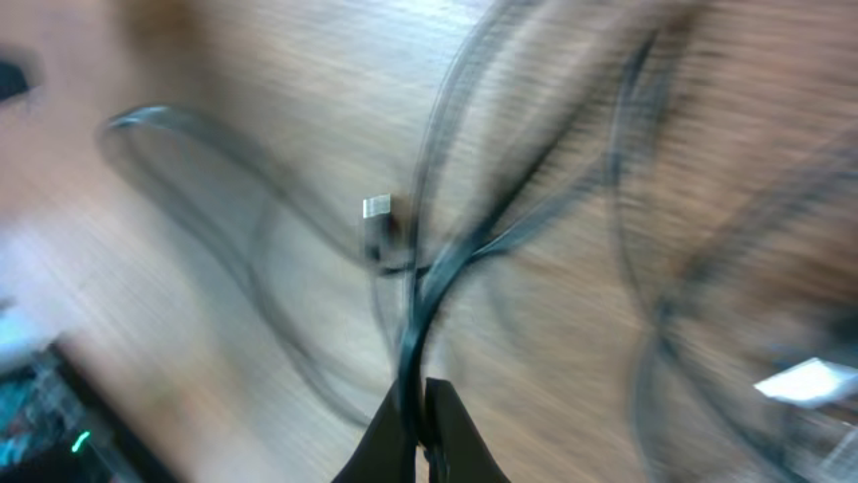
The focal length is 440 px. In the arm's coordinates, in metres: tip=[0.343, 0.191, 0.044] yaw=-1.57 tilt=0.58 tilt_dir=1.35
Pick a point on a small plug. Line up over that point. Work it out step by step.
Small plug: pixel (378, 208)
Where the gripper would land: (518, 307)
Error right in the image ≈ -0.057 m
Error up in the image ≈ 0.024 m
Image right, in the arm's axes = (cos(yaw), sin(yaw)) = (cos(-1.57), sin(-1.57)) = (0.001, -1.000)
Image up, in the arm's axes = (-sin(yaw), cos(yaw)) = (1.000, 0.001)
Move = error right × image right + error up × image up = -0.057 × (0.001, -1.000) + 0.024 × (1.000, 0.001) = (0.024, 0.057) m
Goal = tip + move = (0.343, 0.191) + (0.024, 0.057) = (0.367, 0.248) m
Length of the move = √(0.024² + 0.057²) = 0.062 m
Lined up before the move (within 0.02 m)? 0.062 ≥ 0.02, so no
